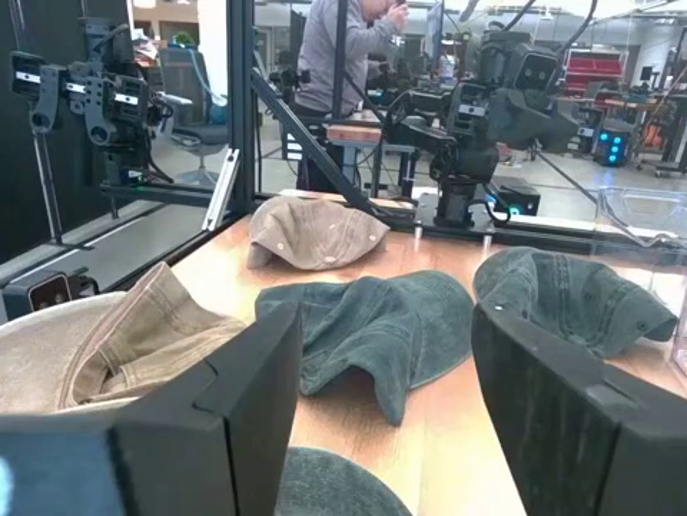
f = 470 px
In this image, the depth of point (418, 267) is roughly 0.629 m.
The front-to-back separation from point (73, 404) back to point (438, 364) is 0.092 m.
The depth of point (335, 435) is 0.336 m.
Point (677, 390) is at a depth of 0.408 m.
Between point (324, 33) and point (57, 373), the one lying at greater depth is point (324, 33).
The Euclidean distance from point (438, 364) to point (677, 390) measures 0.210 m.
